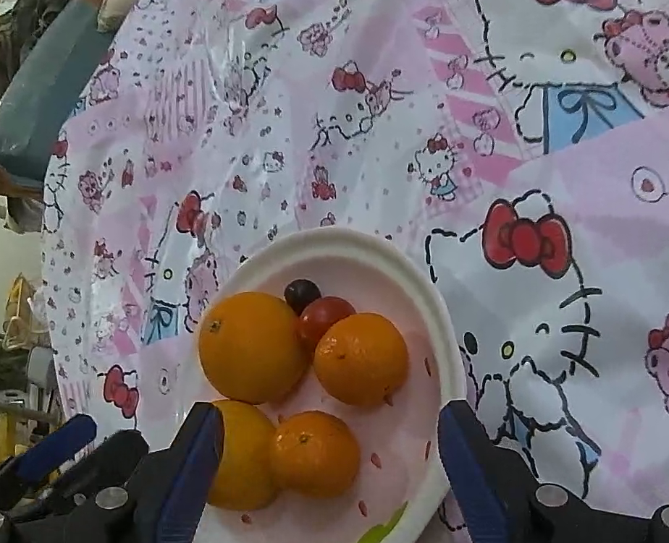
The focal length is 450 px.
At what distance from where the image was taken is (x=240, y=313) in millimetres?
231

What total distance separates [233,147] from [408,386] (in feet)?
0.807

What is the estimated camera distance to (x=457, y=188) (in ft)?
0.686

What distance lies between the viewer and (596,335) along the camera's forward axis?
14.5 centimetres

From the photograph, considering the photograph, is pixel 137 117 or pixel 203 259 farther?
pixel 137 117

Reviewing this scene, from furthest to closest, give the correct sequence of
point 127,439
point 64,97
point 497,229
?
point 64,97 > point 497,229 > point 127,439

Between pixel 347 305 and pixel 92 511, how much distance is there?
6.80 inches

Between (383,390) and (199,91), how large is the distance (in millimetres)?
377

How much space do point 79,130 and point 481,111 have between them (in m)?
0.467

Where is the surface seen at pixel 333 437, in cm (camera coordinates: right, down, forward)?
(0.0, 7.5, 19.3)

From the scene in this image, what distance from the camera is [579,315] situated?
0.492ft

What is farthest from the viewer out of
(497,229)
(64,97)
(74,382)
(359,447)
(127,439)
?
(64,97)

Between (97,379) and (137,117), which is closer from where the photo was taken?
(97,379)

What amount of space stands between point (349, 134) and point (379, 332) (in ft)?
0.452

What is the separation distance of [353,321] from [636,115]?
16.0cm

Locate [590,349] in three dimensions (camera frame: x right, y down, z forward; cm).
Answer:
(9.6, 2.8, 14.5)

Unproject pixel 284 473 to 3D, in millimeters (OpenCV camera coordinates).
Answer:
(-24, 95, 195)

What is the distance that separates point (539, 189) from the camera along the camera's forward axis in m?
0.178

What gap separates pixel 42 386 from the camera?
1.642 meters

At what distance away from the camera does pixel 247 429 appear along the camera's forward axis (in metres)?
0.210

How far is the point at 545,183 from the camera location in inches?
6.94

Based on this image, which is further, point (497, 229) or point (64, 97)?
point (64, 97)

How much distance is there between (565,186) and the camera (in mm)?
169
